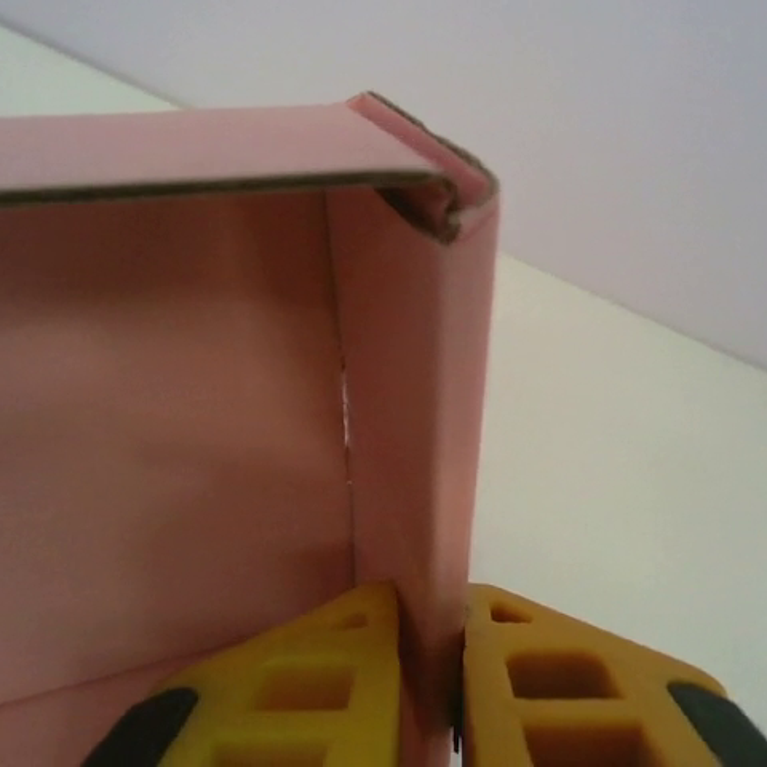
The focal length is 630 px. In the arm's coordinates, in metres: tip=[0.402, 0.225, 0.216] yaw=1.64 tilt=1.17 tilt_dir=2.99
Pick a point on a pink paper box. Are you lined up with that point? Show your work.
Pink paper box: pixel (114, 371)
Where the gripper would land if lowered vertically: (197, 765)
Offset right in the image ≈ -0.055 m
Offset up in the image ≈ 0.037 m
Image right, in the arm's axes = (cos(yaw), sin(yaw)) = (cos(1.64), sin(1.64)) = (-0.069, 0.998)
Image up, in the arm's axes = (-sin(yaw), cos(yaw)) = (-0.998, -0.069)
Move = offset right × image right + offset up × image up = -0.055 × (-0.069, 0.998) + 0.037 × (-0.998, -0.069) = (-0.033, -0.057) m
Goal = tip + move = (0.402, 0.225) + (-0.033, -0.057) = (0.369, 0.168) m
Length of the move = √((-0.033)² + (-0.057)²) = 0.066 m
Lined up (within 0.02 m)? 0.066 ≥ 0.02, so no
